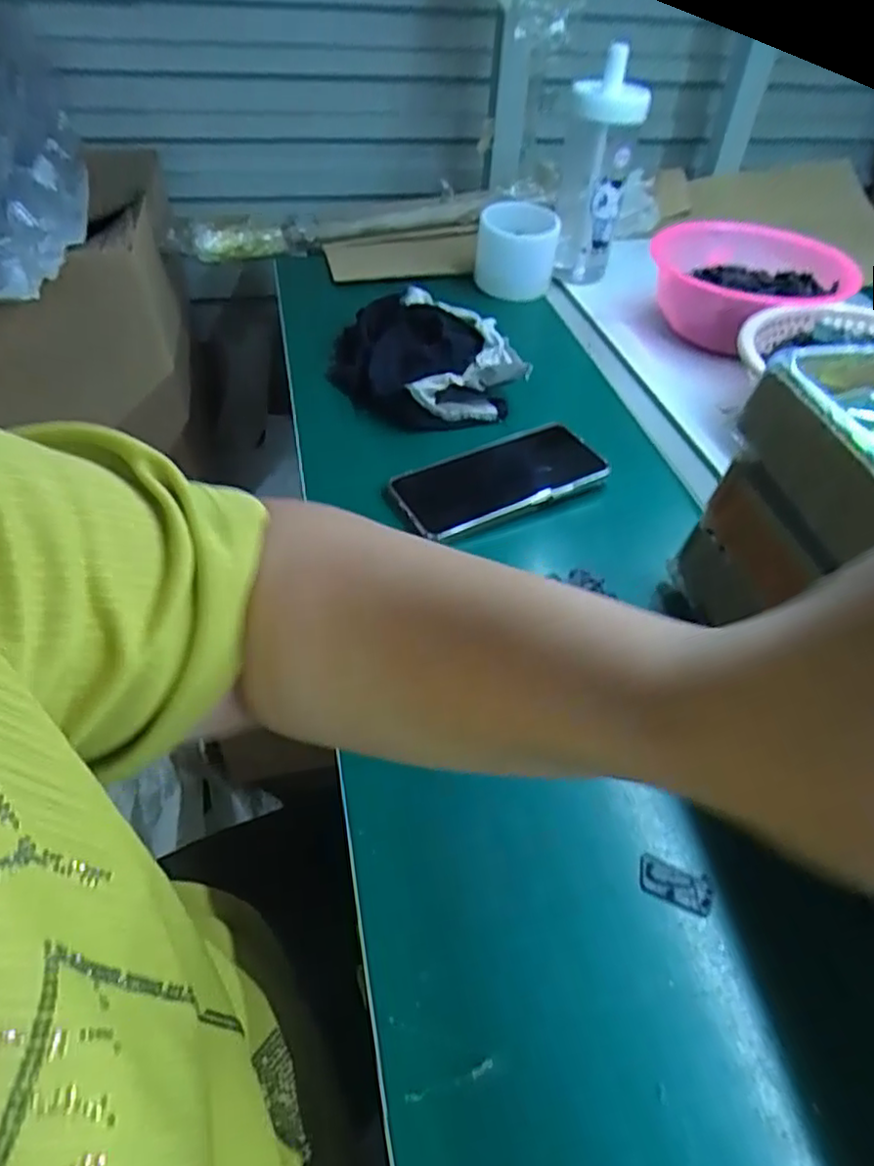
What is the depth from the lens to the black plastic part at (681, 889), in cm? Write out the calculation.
Edges: (639, 870), (713, 899)
True size across the view ≈ 3.9 cm
Size in the image = sqrt((713 - 639)^2 + (899 - 870)^2) = 79 px
Focal length ≈ 670 px
Distance from the camera = focal length * true size / size in the image = 670 * 3.9 / 79 = 33.1 cm
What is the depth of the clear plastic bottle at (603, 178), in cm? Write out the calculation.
Edges: (618, 42), (586, 285)
True size across the view ≈ 25.9 cm
Size in the image = sqrt((618 - 586)^2 + (285 - 42)^2) = 245 px
Distance from the camera = focal length * true size / size in the image = 670 * 25.9 / 245 = 70.8 cm
